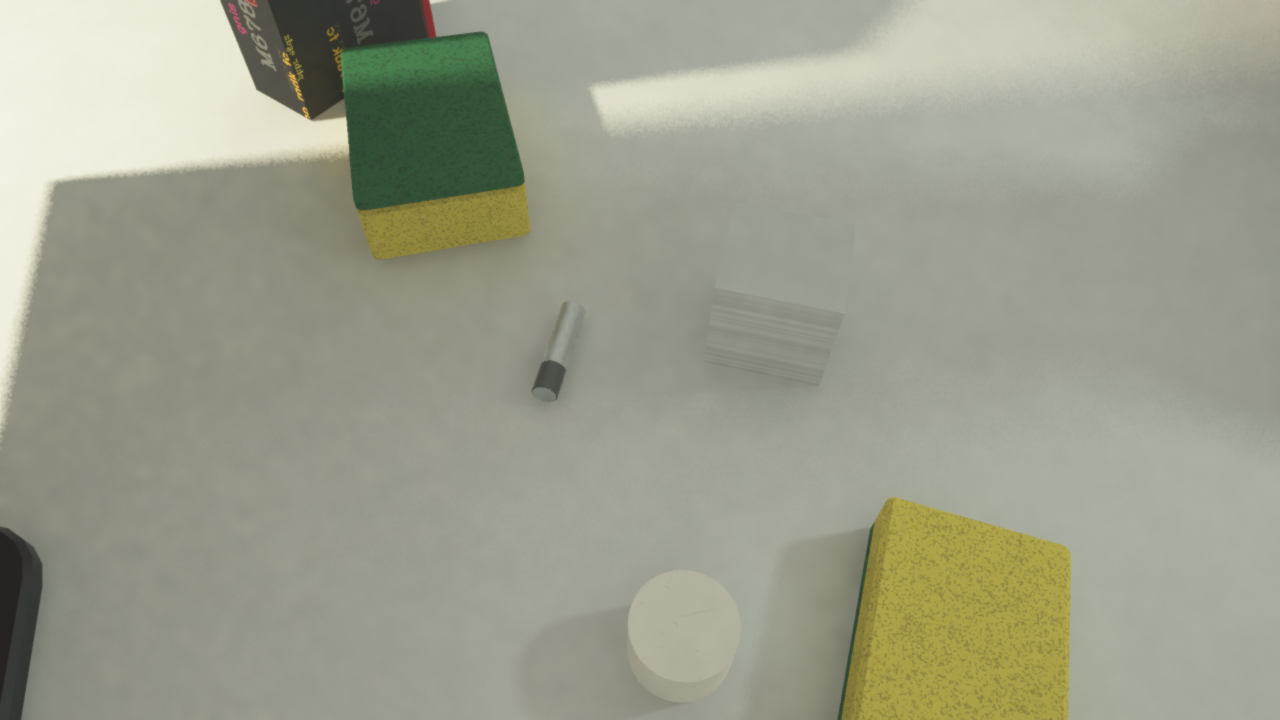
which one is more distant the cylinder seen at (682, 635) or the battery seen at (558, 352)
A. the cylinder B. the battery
B
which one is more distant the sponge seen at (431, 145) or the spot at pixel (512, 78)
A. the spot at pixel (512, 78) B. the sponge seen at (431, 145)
A
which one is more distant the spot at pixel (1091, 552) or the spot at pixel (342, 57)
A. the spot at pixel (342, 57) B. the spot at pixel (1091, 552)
A
